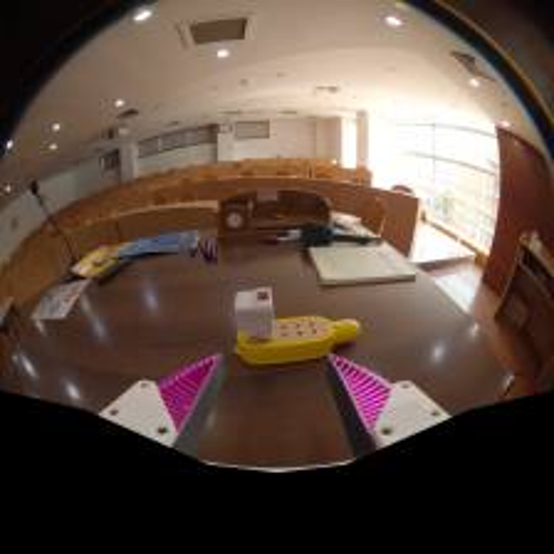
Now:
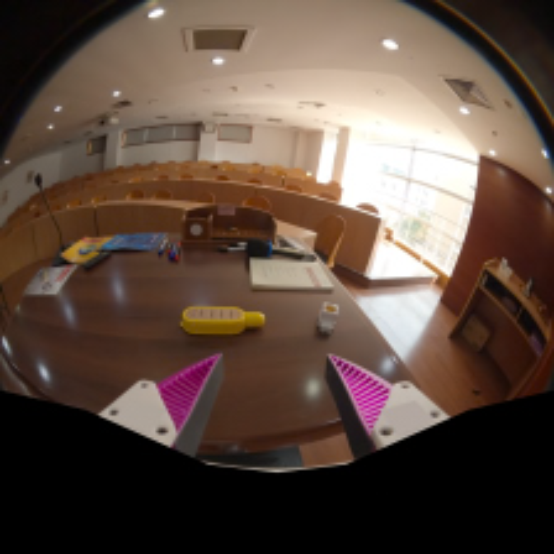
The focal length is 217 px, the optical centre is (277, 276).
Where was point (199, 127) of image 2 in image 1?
[213, 129]
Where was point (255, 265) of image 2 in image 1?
[319, 256]
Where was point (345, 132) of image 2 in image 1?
[363, 115]
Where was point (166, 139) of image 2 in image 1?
[182, 145]
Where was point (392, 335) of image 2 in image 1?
hidden
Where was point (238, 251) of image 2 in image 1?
[291, 240]
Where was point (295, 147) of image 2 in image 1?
[315, 136]
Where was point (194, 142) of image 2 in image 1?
[211, 144]
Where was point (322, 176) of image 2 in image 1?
[348, 163]
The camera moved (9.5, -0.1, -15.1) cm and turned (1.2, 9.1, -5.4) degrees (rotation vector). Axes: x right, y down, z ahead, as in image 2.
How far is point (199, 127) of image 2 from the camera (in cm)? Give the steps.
In image 1: (213, 129)
Lens distortion: too large to triangulate
Depth by eye: about 572.0 cm
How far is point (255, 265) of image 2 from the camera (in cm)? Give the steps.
In image 1: (319, 256)
Lens distortion: small
With the camera's turn undone = (319, 256) rotated by (-1.2, -9.1, 5.4) degrees = (285, 263)
Shift in x = 285 - 255 = 30 px
Pixels from centre = 285 - 277 = 8 px
Depth = (focal length * move right - pixels from centre * move ahead) / shift = (217 * 9.5 - 8 * (-15.1)) / 30 = (2061.5 - (-120.8)) / 30 = 2182.3 / 30 = 72.7 cm
